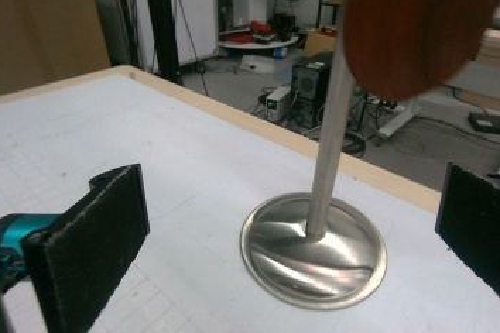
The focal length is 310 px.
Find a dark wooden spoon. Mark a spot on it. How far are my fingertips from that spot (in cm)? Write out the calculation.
Where the fingertips would meet: pixel (282, 186), depth ≈ 11.2 cm
Dark wooden spoon: pixel (413, 33), depth ≈ 18.5 cm
Ahead = object depth - fingertip depth = 18.5 - 11.2 = 7.3 cm
Right of the fingertips ≈ 8.5 cm
Down from the fingertips ≈ -8.8 cm
Straight-line distance = √(ahead² + right² + down²) = √(7.3² + 8.5² + (-8.8)²) = 14.2 cm
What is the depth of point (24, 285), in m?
0.267
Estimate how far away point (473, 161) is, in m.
1.552
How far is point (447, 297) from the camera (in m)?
0.262
